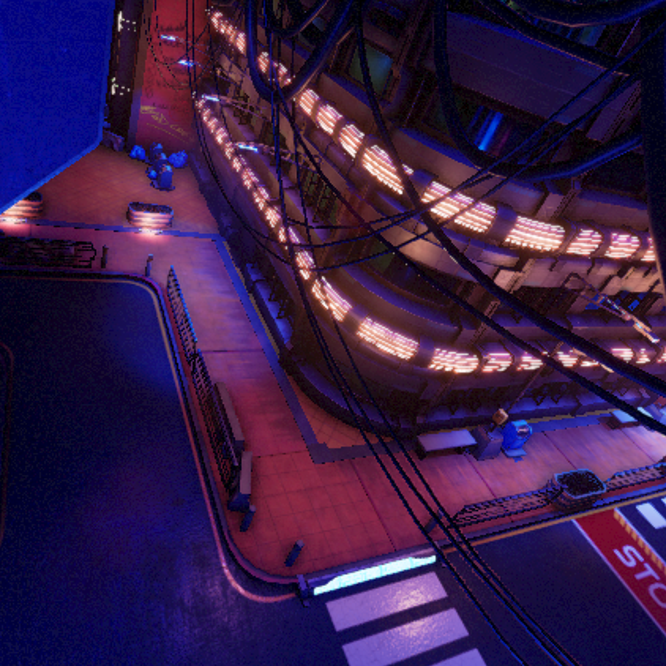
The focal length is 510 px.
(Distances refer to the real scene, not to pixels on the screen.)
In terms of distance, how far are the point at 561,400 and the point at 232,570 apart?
1708 cm

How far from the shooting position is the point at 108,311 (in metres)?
19.3

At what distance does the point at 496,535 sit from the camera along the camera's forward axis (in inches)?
705

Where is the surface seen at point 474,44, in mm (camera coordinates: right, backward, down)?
(3396, -12322, -7051)

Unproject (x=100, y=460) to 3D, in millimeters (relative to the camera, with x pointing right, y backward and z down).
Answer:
(-6881, -14474, 3713)

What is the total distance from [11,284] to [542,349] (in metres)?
20.0

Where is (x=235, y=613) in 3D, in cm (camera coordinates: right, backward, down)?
(-248, -1283, 695)

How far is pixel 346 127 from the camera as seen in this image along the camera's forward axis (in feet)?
51.3

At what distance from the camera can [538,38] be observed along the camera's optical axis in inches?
153

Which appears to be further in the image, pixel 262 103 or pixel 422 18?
pixel 262 103

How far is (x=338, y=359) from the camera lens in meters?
18.0

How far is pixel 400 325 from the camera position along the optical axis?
53.9 feet

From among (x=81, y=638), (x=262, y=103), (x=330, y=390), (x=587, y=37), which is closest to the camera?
(x=81, y=638)

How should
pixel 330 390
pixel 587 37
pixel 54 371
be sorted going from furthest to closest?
pixel 330 390 > pixel 54 371 > pixel 587 37

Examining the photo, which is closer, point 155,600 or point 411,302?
point 155,600

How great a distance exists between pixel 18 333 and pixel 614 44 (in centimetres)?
1941

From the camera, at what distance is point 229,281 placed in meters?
23.6

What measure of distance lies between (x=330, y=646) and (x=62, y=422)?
32.1 feet

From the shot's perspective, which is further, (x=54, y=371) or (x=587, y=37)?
(x=54, y=371)

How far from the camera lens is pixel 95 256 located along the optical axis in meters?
21.4

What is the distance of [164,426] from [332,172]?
403 inches

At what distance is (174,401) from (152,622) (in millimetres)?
6951

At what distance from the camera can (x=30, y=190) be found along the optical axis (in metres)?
5.31
